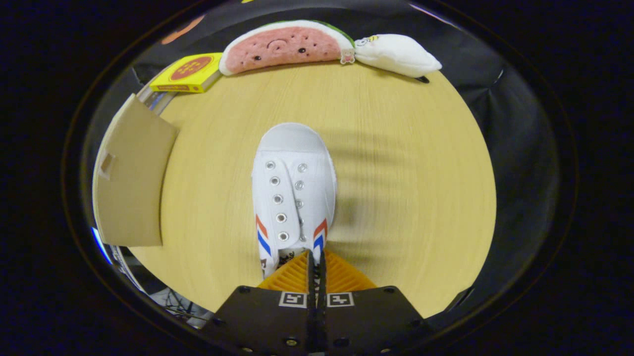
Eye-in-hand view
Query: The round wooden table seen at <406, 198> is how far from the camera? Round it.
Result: 17 cm
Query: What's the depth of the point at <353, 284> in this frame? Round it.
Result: 8 cm
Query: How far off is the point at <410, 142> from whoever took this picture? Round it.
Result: 20 cm
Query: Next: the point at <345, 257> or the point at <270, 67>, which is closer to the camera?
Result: the point at <345, 257>
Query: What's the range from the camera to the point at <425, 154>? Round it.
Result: 19 cm
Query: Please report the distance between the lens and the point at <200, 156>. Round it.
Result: 19 cm
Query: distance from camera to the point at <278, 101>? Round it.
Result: 22 cm
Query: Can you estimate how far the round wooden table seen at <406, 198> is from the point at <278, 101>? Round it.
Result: 25 cm
